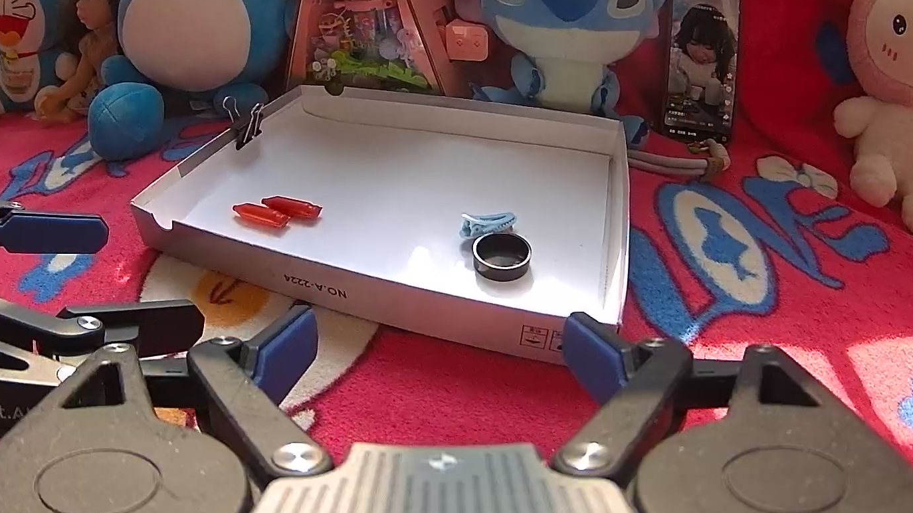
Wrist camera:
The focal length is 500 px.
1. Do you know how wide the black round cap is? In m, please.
approximately 0.034 m
